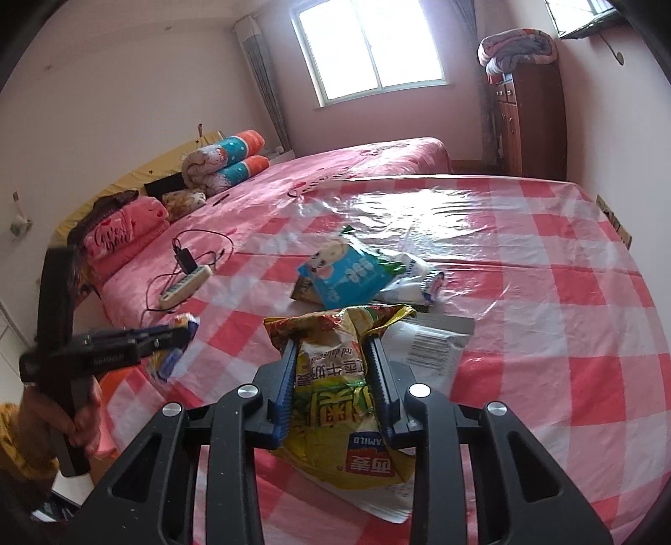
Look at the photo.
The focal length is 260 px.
- closer: the surface at (273, 204) or the surface at (336, 320): The surface at (336, 320)
- closer: the surface at (155, 221) or the surface at (383, 121): The surface at (155, 221)
- closer: the surface at (373, 366) or the surface at (524, 408): The surface at (373, 366)
- dist the surface at (273, 204) to the surface at (524, 408): 98 centimeters
- distance camera to the surface at (269, 254): 38 centimeters
